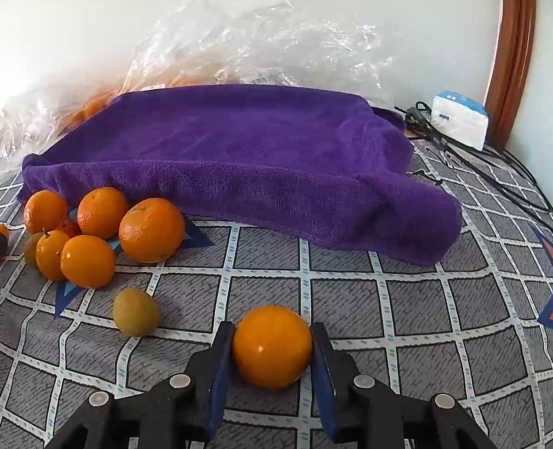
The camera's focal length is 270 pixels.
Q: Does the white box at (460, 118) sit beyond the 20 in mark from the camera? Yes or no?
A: no
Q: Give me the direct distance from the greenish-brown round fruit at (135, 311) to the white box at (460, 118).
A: 17 in
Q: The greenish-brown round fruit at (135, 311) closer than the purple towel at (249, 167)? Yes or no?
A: yes
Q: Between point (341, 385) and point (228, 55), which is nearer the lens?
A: point (341, 385)
